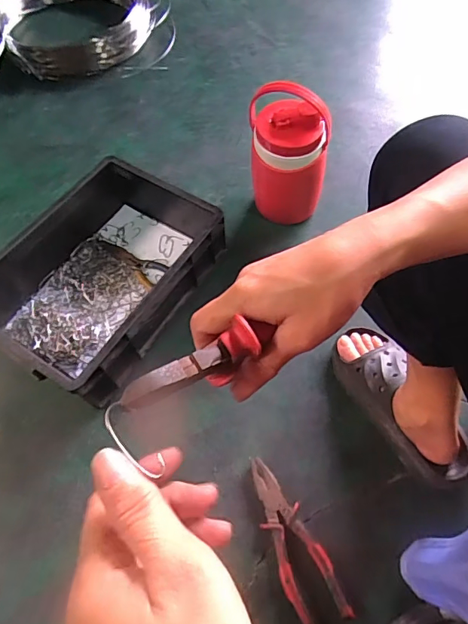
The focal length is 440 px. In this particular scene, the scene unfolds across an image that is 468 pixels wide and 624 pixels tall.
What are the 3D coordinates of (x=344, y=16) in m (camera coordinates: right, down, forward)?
(0.308, -0.829, 1.124)

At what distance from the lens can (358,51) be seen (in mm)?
1058

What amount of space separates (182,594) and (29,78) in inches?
45.65

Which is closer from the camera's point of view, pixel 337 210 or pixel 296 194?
pixel 296 194

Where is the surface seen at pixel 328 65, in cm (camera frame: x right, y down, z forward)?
(23.9, -63.0, 104.6)

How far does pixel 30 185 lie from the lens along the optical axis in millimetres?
931

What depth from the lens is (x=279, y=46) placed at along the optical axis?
1060 mm

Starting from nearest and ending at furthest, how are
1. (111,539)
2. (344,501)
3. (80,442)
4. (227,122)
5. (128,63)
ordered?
1. (111,539)
2. (344,501)
3. (80,442)
4. (227,122)
5. (128,63)

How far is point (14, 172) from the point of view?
950mm

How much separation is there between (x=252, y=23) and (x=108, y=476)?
1.234m

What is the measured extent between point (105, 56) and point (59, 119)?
205mm

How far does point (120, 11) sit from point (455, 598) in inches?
57.96

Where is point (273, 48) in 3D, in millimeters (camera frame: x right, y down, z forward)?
(99, -679, 1058)

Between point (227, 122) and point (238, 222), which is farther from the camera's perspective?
point (227, 122)

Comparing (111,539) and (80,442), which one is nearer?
(111,539)

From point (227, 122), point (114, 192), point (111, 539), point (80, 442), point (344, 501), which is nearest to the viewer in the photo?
point (111, 539)

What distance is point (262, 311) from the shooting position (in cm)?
25.3

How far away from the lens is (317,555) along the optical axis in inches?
22.57

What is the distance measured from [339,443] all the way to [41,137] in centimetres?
89.7

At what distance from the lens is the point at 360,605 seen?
1.857 feet

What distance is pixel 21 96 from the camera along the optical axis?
100.3cm

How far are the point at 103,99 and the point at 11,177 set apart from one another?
280mm

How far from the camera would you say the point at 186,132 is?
95.7 cm
